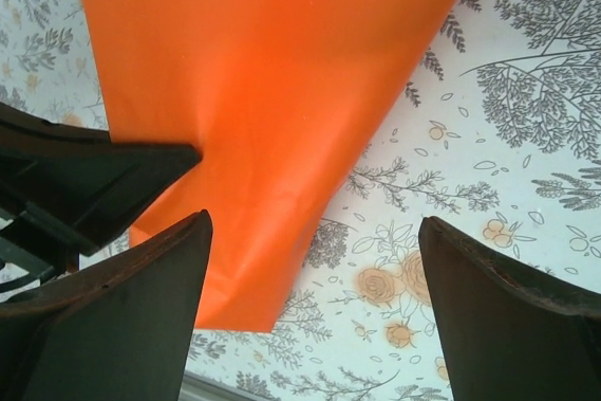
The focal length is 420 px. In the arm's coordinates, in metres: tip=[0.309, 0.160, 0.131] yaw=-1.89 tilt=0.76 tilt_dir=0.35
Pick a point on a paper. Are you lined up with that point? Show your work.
Paper: pixel (285, 55)
Going straight down, the gripper lands at: (418, 152)
Gap right in the image ≈ -0.057 m
Gap up in the image ≈ 0.056 m
Image right, in the arm's axes = (cos(yaw), sin(yaw)) = (cos(-1.89), sin(-1.89)) = (-0.314, -0.949)
Image up, in the arm's axes = (-sin(yaw), cos(yaw)) = (0.949, -0.314)
Move = gap right × image right + gap up × image up = -0.057 × (-0.314, -0.949) + 0.056 × (0.949, -0.314) = (0.071, 0.037) m
Goal = tip + move = (0.309, 0.160) + (0.071, 0.037) = (0.380, 0.197) m
Length of the move = √(0.071² + 0.037²) = 0.080 m
Lined up (within 0.02 m)? 0.080 ≥ 0.02, so no
